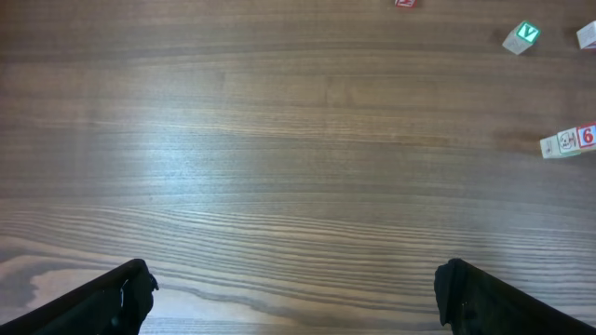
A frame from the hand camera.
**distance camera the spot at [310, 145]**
46.4 cm

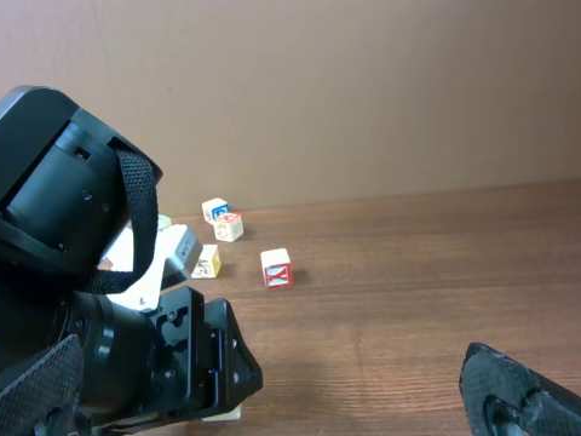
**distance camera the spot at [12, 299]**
15.0 cm

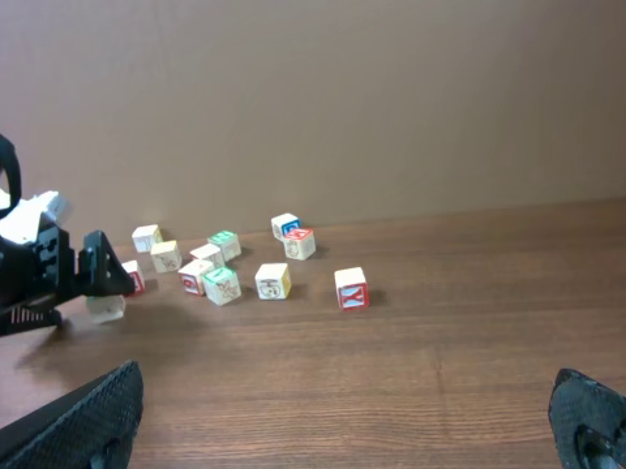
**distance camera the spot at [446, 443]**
28.3 cm

